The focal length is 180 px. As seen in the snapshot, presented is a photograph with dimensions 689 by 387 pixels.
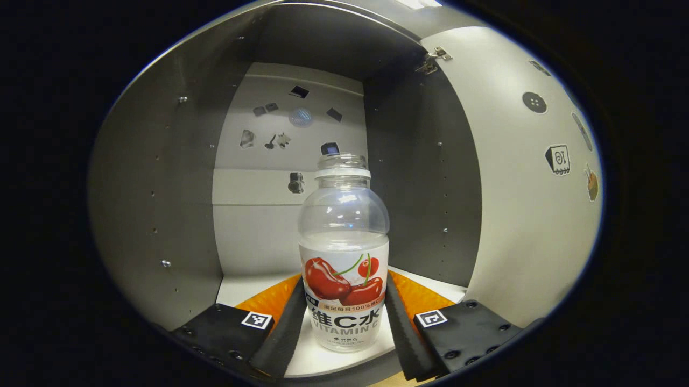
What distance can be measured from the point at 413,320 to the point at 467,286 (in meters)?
0.219

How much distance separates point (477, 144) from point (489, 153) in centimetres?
2.5

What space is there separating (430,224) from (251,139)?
0.392 m

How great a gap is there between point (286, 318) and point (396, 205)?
0.314 meters

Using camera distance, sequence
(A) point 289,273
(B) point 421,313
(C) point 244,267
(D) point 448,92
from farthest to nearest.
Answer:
1. (A) point 289,273
2. (C) point 244,267
3. (D) point 448,92
4. (B) point 421,313

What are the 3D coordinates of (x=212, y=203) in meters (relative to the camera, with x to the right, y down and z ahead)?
(-0.256, 0.016, 0.258)

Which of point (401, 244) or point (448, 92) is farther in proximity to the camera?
point (401, 244)

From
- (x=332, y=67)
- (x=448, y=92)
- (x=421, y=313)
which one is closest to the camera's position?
(x=421, y=313)

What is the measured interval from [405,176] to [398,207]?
0.240 feet

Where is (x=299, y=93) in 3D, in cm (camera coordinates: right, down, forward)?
(-12.3, -29.8, 35.6)

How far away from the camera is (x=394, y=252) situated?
1.141 ft

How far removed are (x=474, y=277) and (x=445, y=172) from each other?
0.641 ft

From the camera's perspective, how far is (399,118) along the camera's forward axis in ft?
1.087

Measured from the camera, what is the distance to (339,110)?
0.410 m

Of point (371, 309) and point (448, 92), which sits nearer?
point (371, 309)

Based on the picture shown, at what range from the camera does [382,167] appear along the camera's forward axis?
1.268 feet

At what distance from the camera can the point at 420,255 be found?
0.938 feet

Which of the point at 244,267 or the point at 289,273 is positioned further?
the point at 289,273

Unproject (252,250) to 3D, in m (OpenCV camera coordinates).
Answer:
(-0.190, 0.122, 0.294)

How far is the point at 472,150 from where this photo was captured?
198 mm

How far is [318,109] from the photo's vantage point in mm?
381

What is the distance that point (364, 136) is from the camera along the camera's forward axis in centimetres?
43.9

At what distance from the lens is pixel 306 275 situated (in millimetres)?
101
